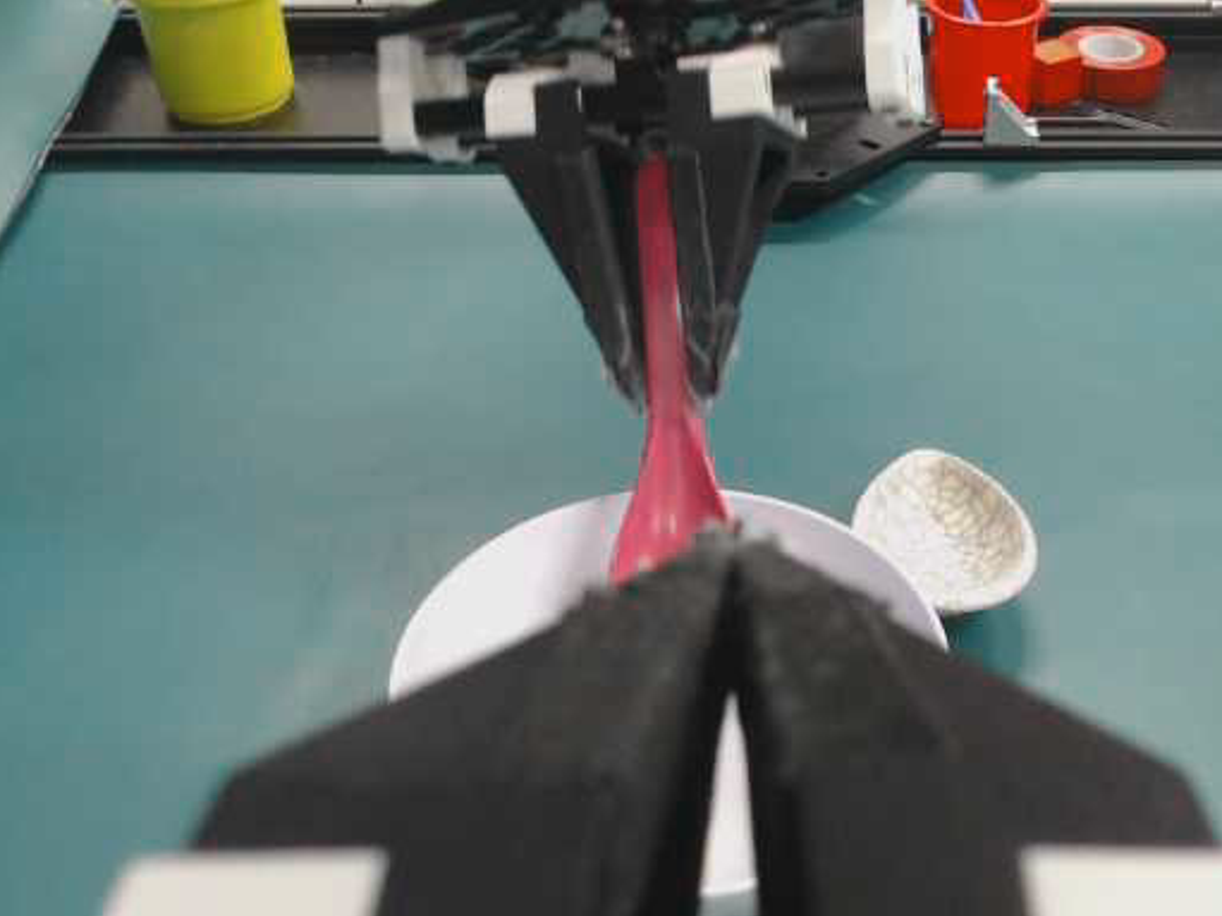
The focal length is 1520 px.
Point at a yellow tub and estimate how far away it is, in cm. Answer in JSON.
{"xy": [211, 32], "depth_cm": 79.6}
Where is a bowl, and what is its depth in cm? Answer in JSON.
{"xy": [469, 618], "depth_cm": 48.1}
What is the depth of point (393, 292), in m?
0.696
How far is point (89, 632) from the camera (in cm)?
52.8
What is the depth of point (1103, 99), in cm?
86.1
